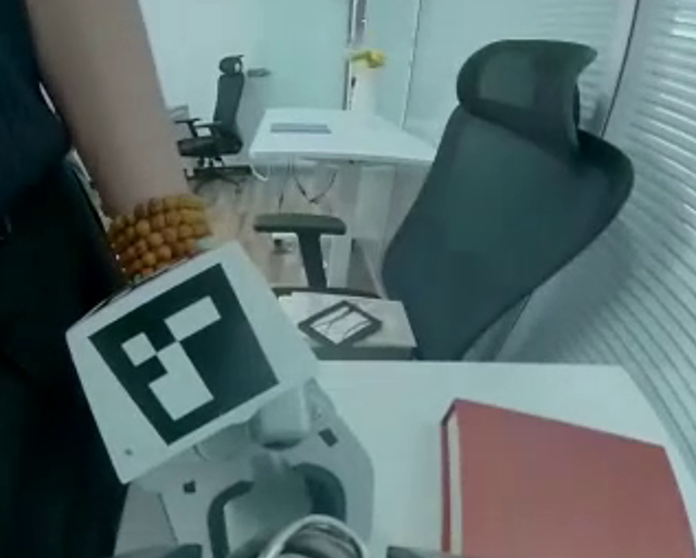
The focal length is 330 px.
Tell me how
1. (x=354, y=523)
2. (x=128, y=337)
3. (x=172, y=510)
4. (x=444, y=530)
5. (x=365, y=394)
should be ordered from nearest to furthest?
(x=128, y=337) < (x=172, y=510) < (x=354, y=523) < (x=444, y=530) < (x=365, y=394)

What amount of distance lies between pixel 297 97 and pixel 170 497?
3636 mm

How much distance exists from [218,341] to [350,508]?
0.125 m

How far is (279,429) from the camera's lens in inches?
4.98

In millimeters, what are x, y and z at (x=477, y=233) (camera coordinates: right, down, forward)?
(245, -92, 647)

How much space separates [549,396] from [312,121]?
1436 mm

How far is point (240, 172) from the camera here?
3447 millimetres

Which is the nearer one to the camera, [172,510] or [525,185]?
[172,510]

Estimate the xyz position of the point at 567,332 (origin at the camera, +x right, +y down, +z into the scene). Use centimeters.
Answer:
(40.6, 7.5, 56.8)

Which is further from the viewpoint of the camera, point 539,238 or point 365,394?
point 539,238

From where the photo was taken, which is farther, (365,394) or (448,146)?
(448,146)

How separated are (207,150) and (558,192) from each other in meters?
3.268

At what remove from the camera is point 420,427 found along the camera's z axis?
28.9 cm

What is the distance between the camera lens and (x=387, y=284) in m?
0.950

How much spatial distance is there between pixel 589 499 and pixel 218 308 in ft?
1.009

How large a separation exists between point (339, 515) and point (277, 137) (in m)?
1.197

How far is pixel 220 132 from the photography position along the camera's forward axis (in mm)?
3062

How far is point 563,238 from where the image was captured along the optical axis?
0.462 metres

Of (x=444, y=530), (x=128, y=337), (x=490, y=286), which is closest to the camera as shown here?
(x=128, y=337)

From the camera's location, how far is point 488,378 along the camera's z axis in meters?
0.360

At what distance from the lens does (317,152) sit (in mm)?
985

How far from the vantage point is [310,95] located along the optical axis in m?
3.218

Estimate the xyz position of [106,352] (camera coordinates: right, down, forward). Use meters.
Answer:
(-0.084, 0.021, 0.095)
